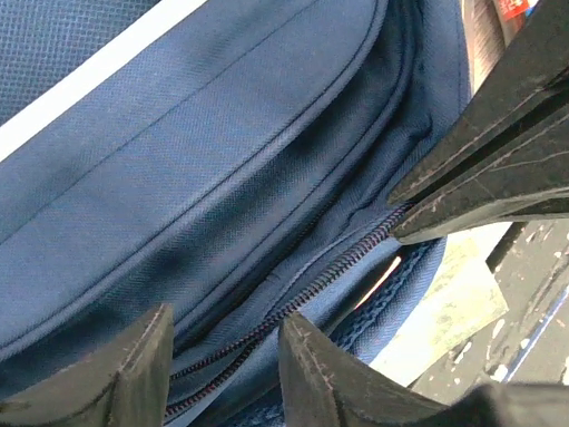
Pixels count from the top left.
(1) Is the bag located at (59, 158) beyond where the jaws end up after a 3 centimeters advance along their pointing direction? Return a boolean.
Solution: True
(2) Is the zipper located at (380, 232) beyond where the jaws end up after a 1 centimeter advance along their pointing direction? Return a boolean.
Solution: True
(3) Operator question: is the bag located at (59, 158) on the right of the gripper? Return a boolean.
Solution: False
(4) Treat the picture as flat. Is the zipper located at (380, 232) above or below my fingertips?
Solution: Above
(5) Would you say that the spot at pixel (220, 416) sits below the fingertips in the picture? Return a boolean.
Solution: True
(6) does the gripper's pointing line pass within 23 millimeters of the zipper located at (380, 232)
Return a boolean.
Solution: False
